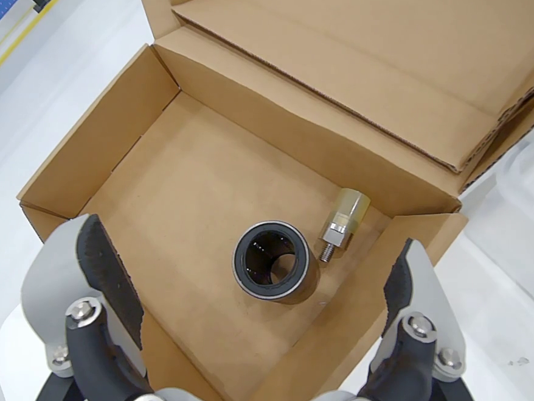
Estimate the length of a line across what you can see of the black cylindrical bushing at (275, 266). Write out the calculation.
True span ≈ 5.0 cm
Endpoints: (272, 302), (281, 222)
Span in pixels = √((281 − 272)² + (302 − 222)²) = 81 px
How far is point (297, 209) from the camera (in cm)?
25.8
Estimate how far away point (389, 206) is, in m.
0.223
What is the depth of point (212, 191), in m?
0.288
